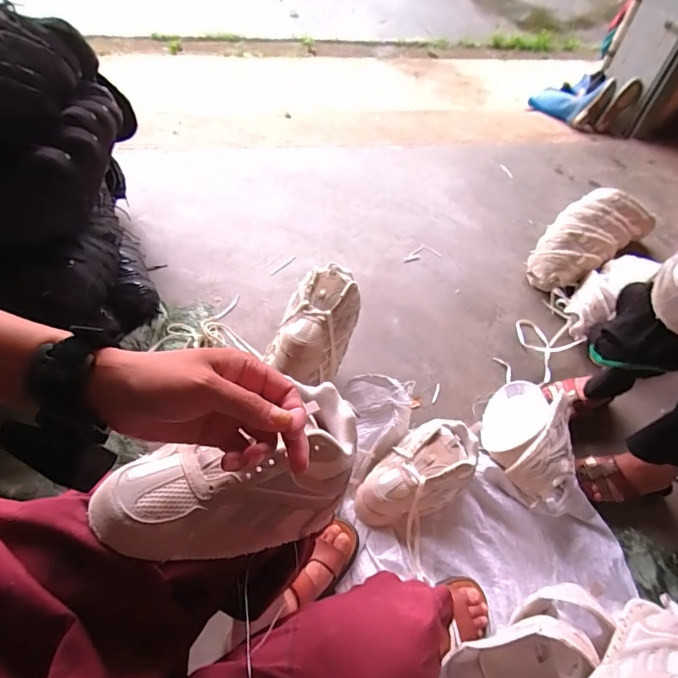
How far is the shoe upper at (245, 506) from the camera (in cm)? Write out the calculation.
Edge pixels: (97, 540), (355, 418)
Real span across the view ≈ 25.2 cm
Apparent span = √((355 - 97)² + (540 - 418)²) = 285 px
Focal length ≈ 420 px
Depth = focal length · real span / apparent span = 420 · 25.2 / 285 = 37.1 cm
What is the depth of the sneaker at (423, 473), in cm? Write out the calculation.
Edge pixels: (369, 526), (470, 429)
Real span across the view ≈ 27.3 cm
Apparent span = √((470 - 369)² + (526 - 429)²) = 140 px
Depth = focal length · real span / apparent span = 420 · 27.3 / 140 = 81.9 cm
